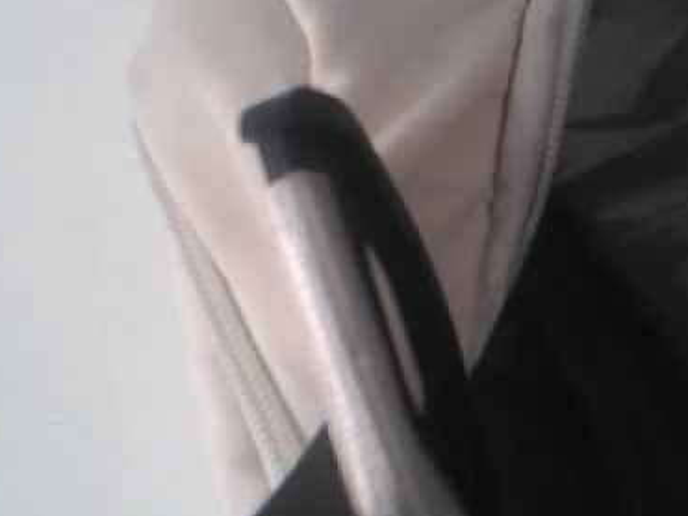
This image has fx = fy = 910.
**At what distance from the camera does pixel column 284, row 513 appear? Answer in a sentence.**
The depth is 3.3 inches.

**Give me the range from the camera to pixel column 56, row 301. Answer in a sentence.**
I'd estimate 16.1 inches.

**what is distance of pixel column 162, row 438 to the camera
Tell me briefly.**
Roughly 14.9 inches from the viewpoint.

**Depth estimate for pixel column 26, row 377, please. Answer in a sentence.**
The depth is 15.9 inches.

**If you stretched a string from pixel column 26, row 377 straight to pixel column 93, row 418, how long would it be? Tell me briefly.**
About 1.5 inches, straight-line.

